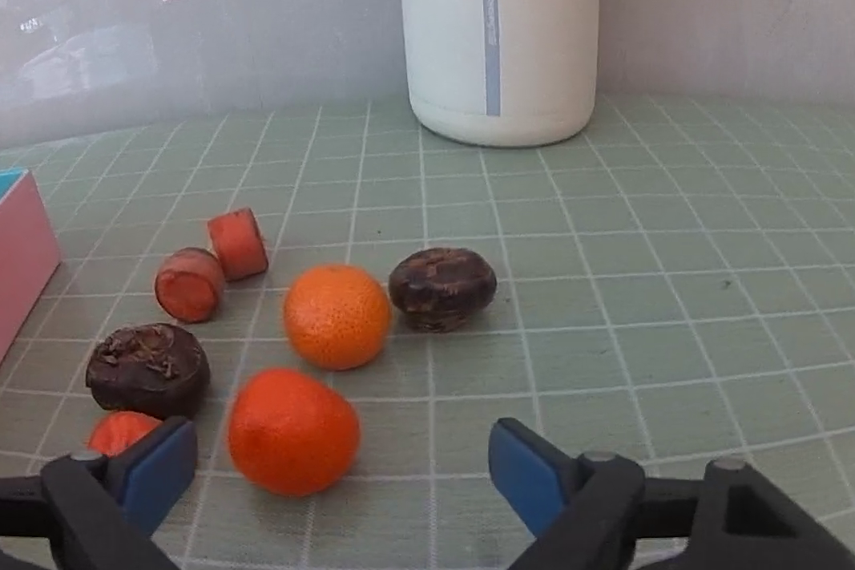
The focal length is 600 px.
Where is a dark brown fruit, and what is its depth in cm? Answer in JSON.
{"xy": [441, 289], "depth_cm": 21.6}
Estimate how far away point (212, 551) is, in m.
0.167
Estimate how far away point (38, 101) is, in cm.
50.5
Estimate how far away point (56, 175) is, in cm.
41.1
